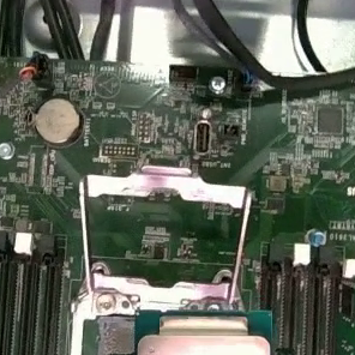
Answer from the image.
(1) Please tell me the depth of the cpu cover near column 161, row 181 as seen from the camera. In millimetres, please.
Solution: 214 mm
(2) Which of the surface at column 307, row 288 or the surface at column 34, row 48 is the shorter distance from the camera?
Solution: The surface at column 307, row 288
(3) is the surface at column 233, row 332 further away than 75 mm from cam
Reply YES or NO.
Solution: YES
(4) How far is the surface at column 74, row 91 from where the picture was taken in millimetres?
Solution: 219 mm
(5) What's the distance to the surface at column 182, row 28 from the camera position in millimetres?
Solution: 236 mm
